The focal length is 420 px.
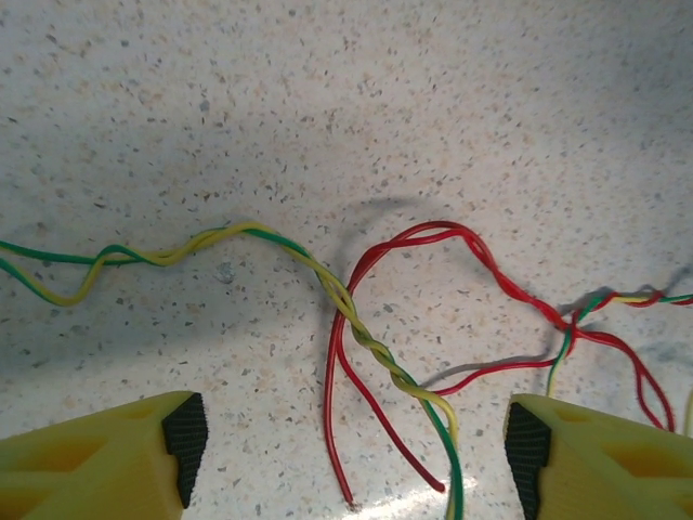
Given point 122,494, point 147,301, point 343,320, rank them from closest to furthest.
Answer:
point 122,494 < point 147,301 < point 343,320

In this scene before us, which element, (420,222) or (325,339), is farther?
(420,222)

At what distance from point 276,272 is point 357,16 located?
0.131 m

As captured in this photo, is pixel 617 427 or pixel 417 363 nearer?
pixel 617 427

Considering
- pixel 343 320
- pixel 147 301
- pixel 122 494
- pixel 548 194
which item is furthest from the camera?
pixel 548 194

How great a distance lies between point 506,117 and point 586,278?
0.097 metres

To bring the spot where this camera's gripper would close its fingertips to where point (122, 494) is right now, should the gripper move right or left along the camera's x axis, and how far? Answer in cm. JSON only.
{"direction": "left", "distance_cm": 3.6}

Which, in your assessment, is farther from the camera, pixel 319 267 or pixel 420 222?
pixel 420 222

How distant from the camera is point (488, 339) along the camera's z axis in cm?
20.5

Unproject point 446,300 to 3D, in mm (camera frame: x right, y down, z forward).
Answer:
(48, 20, 201)

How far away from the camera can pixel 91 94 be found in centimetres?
16.4

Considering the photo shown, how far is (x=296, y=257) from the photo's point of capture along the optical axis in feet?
0.581

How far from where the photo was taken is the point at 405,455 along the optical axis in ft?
0.594

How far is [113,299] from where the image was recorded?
158mm

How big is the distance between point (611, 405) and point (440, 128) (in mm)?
172

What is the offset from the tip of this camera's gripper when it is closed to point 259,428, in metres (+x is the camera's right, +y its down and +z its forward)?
(-0.036, 0.034, 0.075)

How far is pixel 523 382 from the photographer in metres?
0.208

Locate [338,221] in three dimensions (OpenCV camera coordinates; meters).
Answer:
(-0.004, -0.017, 0.189)

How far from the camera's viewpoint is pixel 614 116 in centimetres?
24.8

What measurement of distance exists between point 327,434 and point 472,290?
9.5 cm

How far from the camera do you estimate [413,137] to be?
0.205 meters

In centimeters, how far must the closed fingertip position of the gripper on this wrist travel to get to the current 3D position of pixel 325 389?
8.6

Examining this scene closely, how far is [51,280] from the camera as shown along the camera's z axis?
0.502ft

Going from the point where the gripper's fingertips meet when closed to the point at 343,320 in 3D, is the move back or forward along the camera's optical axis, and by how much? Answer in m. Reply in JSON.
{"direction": "forward", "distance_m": 0.089}

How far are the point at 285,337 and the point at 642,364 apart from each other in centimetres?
19.4

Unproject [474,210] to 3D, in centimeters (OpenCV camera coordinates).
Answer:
(6.4, -2.4, 21.1)

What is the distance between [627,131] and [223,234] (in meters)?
0.242
